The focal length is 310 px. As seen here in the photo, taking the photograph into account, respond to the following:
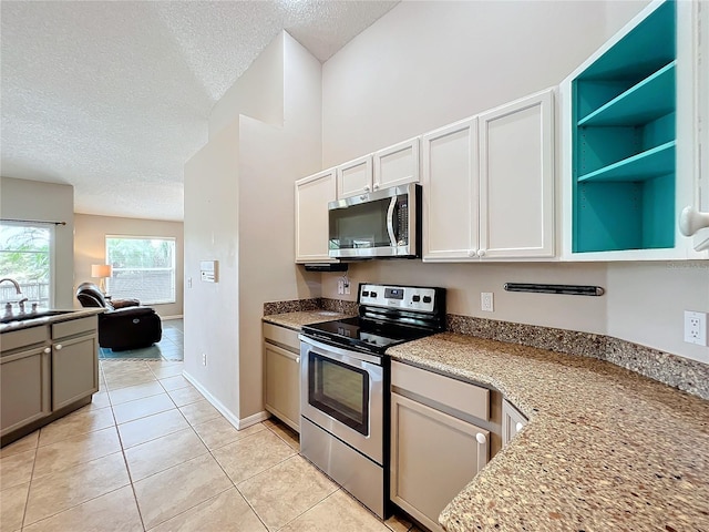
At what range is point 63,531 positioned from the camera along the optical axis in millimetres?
1535

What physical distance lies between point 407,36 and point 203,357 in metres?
3.40

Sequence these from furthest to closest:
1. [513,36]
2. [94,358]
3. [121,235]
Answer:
1. [121,235]
2. [94,358]
3. [513,36]

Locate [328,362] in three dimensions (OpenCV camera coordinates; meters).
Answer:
(-0.16, 0.60, 1.92)

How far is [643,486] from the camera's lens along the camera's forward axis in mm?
627

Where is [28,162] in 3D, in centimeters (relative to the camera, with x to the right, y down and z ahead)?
(-472, -150, 445)

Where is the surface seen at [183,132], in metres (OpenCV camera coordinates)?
(-2.24, -1.75, 4.04)

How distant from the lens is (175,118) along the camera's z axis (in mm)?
3705

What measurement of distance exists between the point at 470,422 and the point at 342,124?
261 cm

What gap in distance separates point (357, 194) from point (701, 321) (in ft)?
6.08

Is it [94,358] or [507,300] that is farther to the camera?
[94,358]

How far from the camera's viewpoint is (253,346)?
257 cm

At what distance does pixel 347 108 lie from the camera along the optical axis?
2848 mm

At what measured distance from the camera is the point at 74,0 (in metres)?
2.15

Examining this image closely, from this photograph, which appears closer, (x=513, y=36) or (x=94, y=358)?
(x=513, y=36)

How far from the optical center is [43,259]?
5.41 m

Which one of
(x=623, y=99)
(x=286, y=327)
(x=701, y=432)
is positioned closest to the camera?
(x=701, y=432)

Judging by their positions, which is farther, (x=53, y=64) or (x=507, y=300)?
(x=53, y=64)

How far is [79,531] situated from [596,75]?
3150 millimetres

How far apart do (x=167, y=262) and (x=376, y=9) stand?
8023 millimetres

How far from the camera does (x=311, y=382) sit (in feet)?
6.73

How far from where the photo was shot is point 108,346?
484 centimetres

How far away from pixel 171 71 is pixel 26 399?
304 cm
